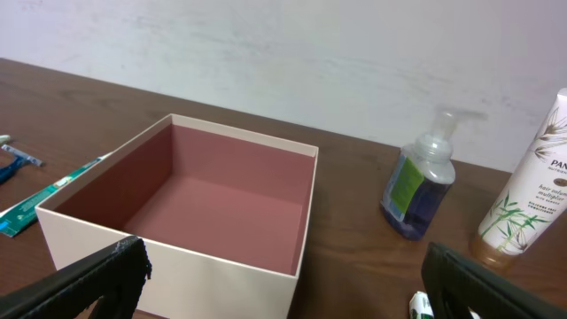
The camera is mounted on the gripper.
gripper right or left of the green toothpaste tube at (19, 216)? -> right
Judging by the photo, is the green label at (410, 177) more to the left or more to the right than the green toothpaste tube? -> right
